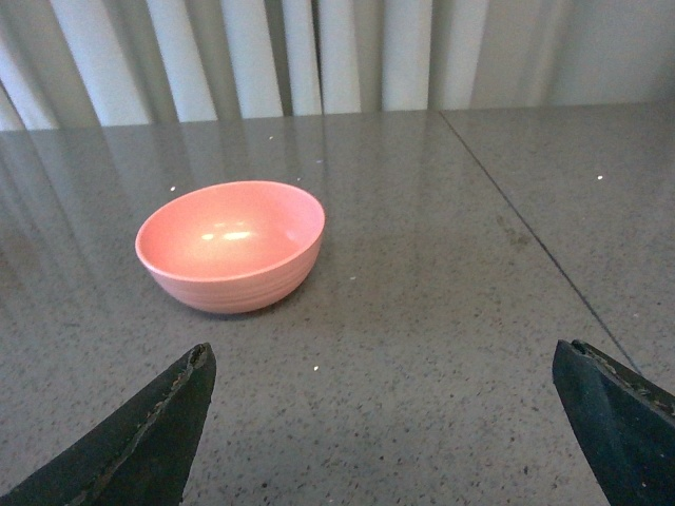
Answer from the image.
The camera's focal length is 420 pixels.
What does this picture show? It shows an empty pink bowl resting on a grey speckled surface, seen between the dark fingers of a gripper.
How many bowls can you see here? Just one.
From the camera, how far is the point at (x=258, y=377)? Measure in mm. 259 mm
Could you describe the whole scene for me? A smooth pink bowl sits on a dark grey speckled surface that has a thin dark line running across its right side. Pale vertical folds or panels stand along the back, and two dark gripper fingers reach in from the lower corners.
